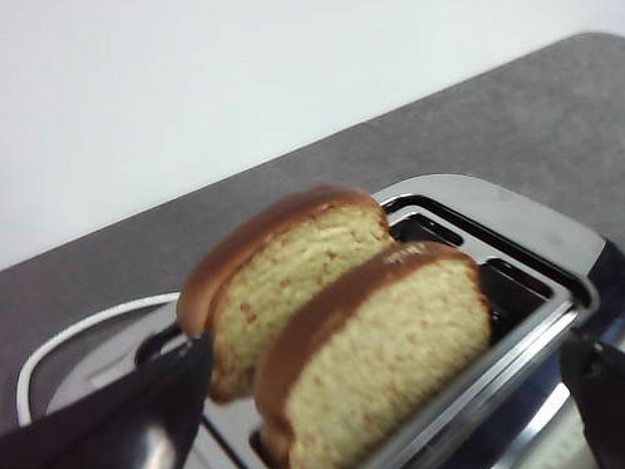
how far is the bread at (380, 364) in front of gripper along the direction its pointing
Give it in cm. Answer in a sentence. The bread at (380, 364) lies ahead of the gripper tips, along the gripper axis, by 6.6 centimeters.
what correction lines the end effector up with the bread at (380, 364)? horizontal and vertical
Give it in cm. Answer in a sentence. The in-plane displacement between the gripper axis and the bread at (380, 364) amounts to 0.3 centimeters to the left and 4.7 centimeters down.
